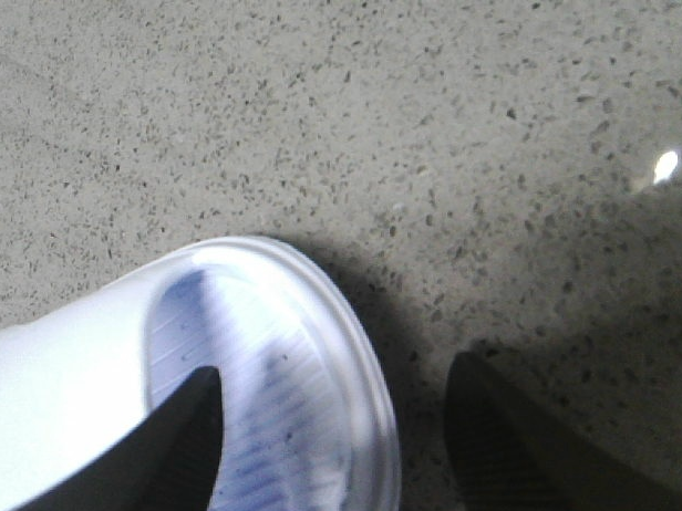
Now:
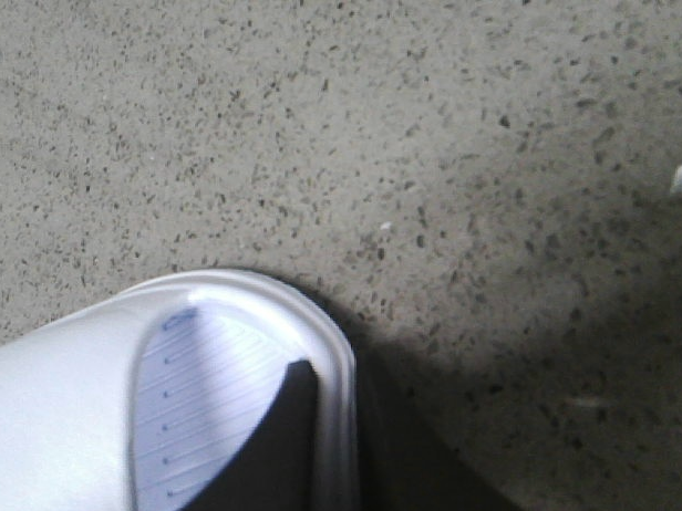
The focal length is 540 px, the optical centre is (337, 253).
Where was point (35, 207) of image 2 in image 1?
[66, 184]
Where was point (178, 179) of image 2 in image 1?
[205, 161]
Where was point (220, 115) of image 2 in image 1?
[247, 102]
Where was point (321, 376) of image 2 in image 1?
moved
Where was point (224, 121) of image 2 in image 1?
[250, 107]
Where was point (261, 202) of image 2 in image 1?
[283, 183]
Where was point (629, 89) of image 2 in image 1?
[624, 87]
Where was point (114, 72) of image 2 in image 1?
[147, 60]
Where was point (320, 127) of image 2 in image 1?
[341, 115]
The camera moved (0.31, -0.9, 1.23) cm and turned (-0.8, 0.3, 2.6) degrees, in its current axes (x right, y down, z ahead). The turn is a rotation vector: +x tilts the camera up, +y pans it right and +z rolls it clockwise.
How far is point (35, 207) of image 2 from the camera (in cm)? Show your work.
Match in image 1: (66, 184)
Lens distortion: small
Without the rotation = (66, 184) rotated by (0.8, -0.3, -2.6) degrees = (59, 189)
Disparity in x = 59 - 35 = 24 px
Pixels from centre = 59 - 337 = -278 px
Depth = (focal length * move right - pixels from centre * move ahead) / disparity = (540 * 0.31 - (-278) * 1.23) / 24 = (167.4 - (-341.94)) / 24 = 509.34 / 24 = 21.2 cm
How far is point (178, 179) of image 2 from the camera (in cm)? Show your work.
Match in image 1: (205, 161)
Lens distortion: small
Without the rotation = (205, 161) rotated by (0.8, -0.3, -2.6) degrees = (197, 159)
Disparity in y = 159 - 179 = -20 px
Pixels from centre = 159 - 253 = -94 px
Depth = (focal length * move down - pixels from centre * move ahead) / disparity = (540 * (-0.9) - (-94) * 1.23) / (-20) = (-486 - (-115.62)) / (-20) = -370.38 / (-20) = 18.5 cm
